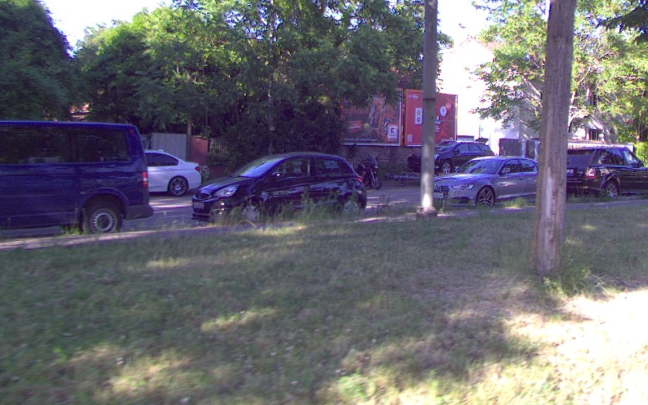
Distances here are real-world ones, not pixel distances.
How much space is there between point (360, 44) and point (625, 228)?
14.1 metres

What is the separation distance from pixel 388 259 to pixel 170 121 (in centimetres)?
1971

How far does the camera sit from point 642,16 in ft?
49.4

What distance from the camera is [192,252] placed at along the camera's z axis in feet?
24.8

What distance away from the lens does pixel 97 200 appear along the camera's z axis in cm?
1137

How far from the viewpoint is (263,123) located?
27.4m

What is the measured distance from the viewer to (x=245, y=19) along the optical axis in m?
27.0

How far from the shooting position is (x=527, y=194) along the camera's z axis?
17.4 m

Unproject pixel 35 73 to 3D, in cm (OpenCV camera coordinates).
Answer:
(-923, -398, 2120)

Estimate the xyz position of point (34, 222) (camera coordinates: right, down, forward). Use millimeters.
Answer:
(-4554, 302, 10586)

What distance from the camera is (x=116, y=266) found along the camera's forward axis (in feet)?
21.9

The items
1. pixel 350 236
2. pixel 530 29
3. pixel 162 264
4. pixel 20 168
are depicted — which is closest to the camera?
pixel 162 264

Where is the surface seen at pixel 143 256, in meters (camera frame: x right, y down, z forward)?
(-1.92, 0.55, 7.18)

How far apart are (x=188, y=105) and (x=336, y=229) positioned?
1673 centimetres

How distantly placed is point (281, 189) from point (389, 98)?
1306 centimetres

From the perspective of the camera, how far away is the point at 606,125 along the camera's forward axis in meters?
52.7

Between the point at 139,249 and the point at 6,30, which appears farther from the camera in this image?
the point at 6,30

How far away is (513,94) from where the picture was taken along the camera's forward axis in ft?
128

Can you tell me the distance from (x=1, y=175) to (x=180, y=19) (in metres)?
16.2

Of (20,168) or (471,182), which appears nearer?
(20,168)

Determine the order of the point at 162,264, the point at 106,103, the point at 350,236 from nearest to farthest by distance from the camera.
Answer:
the point at 162,264, the point at 350,236, the point at 106,103

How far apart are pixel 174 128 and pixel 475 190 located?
13.4 metres

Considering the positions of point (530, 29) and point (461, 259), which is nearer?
point (461, 259)
